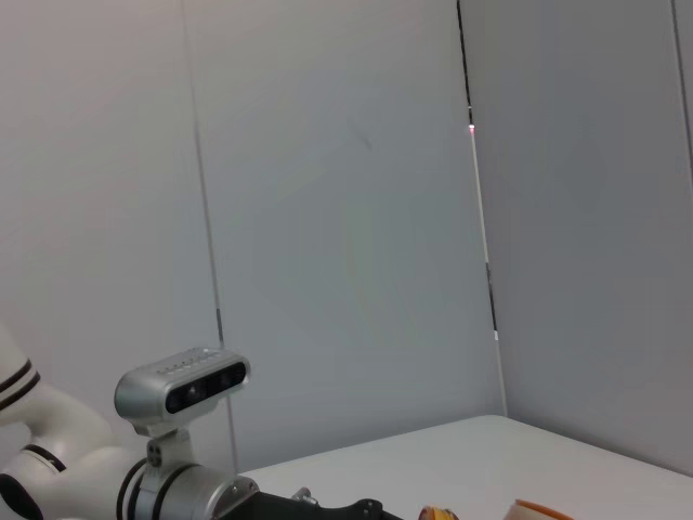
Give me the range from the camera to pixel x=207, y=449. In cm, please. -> About 87.1 cm.
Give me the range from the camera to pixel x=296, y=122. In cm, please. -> About 91.4 cm.
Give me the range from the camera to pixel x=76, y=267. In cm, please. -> About 81.7 cm.
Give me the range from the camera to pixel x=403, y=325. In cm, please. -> About 97.4 cm.
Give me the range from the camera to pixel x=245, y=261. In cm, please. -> About 89.0 cm.
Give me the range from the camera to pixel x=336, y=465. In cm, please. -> About 85.4 cm.
